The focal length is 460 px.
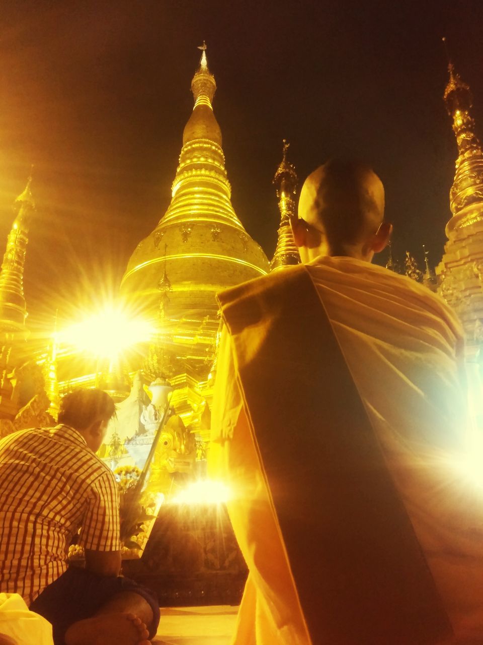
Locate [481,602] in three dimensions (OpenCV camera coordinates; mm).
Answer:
(421, 492, 813)

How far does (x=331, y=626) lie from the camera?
807 mm

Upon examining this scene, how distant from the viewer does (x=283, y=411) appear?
97 cm

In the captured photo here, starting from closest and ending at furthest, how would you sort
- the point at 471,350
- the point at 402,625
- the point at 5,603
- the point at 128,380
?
the point at 402,625 → the point at 5,603 → the point at 471,350 → the point at 128,380

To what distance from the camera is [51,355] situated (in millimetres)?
8023

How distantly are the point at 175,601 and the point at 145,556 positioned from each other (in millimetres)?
320

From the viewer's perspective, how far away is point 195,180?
58.3 feet

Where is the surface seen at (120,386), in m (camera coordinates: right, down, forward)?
(-2.15, 1.13, 8.22)

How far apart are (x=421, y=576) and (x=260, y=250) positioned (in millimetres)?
16636

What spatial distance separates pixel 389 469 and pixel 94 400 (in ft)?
3.81

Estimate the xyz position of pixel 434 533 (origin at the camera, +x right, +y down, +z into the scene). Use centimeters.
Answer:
(36, 39, 86)

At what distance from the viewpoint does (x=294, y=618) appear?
0.88 metres

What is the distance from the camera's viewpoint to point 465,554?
2.80 feet

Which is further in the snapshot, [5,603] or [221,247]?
[221,247]

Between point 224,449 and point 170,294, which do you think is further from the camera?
point 170,294

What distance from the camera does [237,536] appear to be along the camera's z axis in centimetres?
105

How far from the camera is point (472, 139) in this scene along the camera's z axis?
31.4 feet

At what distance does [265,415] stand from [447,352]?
0.48 meters

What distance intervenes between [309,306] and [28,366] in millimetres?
7133

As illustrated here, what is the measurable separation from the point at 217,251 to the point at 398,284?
47.7 feet

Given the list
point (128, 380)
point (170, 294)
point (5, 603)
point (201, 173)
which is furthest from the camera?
point (201, 173)

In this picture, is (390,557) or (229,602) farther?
(229,602)

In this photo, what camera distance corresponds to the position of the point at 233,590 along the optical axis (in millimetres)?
2830
